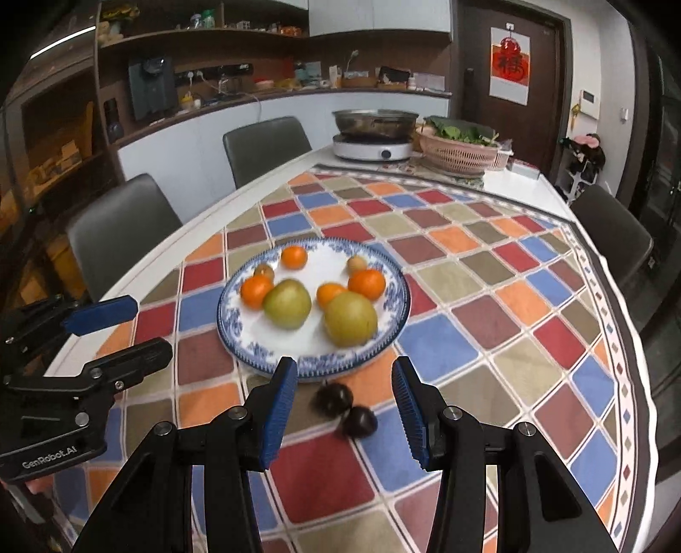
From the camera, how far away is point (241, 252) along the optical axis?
381 mm

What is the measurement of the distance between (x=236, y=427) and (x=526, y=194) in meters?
0.802

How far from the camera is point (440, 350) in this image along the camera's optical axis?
0.243 meters

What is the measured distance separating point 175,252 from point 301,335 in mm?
316

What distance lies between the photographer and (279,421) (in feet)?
0.283

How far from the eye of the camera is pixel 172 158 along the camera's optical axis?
0.771 m

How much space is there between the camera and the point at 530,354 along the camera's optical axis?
228 mm

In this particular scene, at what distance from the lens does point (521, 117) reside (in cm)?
139.4

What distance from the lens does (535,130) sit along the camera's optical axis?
4.612 feet

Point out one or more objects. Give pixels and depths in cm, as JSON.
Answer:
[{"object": "blue-and-white plate", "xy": [255, 353], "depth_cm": 23.4}, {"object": "steel pot", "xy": [374, 124], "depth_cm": 58.6}]

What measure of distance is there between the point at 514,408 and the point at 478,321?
0.107 meters

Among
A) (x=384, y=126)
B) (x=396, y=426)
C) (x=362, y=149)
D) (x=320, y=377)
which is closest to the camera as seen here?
(x=396, y=426)

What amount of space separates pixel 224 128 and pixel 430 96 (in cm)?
132.2

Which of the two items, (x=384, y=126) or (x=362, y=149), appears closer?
(x=384, y=126)

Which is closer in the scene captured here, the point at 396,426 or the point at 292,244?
the point at 396,426

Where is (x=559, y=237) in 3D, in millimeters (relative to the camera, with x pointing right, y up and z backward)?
(451, 118, -406)

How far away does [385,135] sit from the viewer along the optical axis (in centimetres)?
62.4

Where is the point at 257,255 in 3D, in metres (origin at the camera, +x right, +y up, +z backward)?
(-0.119, 0.053, -0.346)
